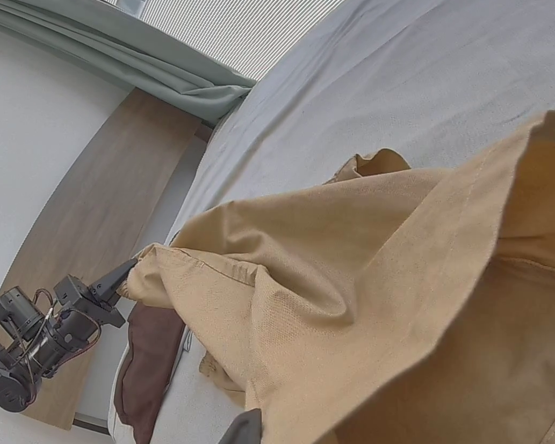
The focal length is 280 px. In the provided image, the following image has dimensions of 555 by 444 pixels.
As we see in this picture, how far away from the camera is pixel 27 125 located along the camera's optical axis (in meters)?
0.933

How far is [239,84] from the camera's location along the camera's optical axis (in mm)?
1250

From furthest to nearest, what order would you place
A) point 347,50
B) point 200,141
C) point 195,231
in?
point 200,141 > point 347,50 > point 195,231

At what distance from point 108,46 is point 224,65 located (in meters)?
0.541

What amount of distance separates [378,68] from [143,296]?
453 millimetres

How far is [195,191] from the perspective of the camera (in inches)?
39.50

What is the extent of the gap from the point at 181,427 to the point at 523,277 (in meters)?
0.437

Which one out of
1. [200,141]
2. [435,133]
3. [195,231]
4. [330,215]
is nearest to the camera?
[330,215]

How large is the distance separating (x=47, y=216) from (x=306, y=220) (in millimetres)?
1073

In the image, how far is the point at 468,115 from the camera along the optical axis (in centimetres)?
21.4

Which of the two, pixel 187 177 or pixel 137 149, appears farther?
pixel 187 177

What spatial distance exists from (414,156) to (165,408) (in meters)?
0.520

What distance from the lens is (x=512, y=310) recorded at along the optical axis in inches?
4.82

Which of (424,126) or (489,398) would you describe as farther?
(424,126)

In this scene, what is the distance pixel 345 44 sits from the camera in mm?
563

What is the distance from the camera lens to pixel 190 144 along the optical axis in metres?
1.396

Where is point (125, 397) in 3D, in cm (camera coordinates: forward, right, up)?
(47.1, -32.5, -36.4)

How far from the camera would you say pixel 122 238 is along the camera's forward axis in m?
0.981

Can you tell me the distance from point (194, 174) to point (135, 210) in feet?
1.199

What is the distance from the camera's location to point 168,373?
428 millimetres

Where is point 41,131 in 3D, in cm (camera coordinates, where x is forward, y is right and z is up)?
(96.3, -100.9, 43.0)

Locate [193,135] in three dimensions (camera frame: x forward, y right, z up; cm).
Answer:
(138.5, -42.2, 45.2)

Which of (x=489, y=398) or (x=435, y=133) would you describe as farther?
(x=435, y=133)
